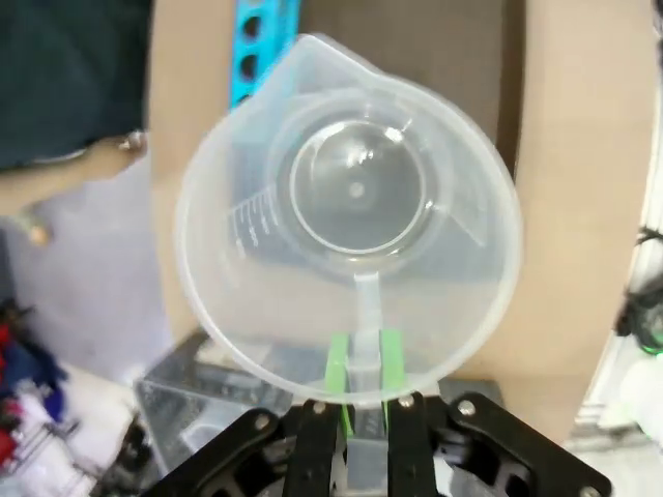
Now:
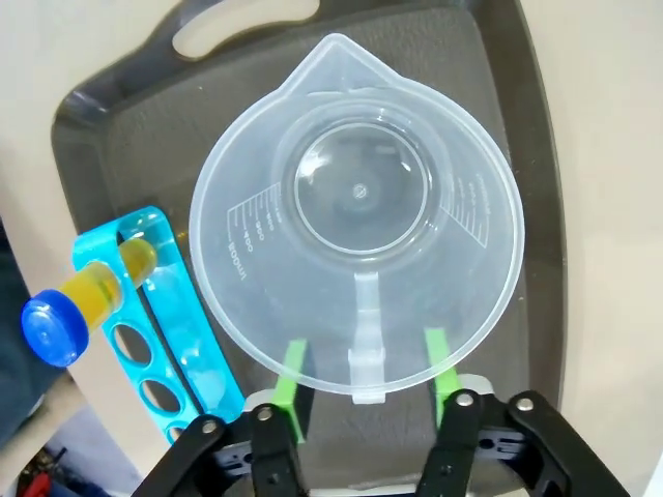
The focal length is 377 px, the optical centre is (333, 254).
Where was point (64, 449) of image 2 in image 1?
[32, 309]
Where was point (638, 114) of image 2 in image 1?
[593, 30]
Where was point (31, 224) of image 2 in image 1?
out of view
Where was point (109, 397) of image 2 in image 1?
[171, 121]
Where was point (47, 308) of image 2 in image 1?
out of view
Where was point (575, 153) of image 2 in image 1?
[543, 33]
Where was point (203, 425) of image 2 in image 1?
on the gripper
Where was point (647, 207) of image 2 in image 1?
[594, 88]
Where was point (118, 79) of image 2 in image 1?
out of view
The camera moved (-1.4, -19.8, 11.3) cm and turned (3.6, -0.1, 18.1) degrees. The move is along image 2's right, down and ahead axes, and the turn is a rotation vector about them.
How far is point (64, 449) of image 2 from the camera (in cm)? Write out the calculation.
Same point in image 1: (32, 309)
Lens distortion: too large to triangulate
Estimated depth: about 178.3 cm
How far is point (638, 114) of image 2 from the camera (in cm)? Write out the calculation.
Same point in image 1: (593, 30)
Lens distortion: too large to triangulate
Estimated depth: about 18.0 cm
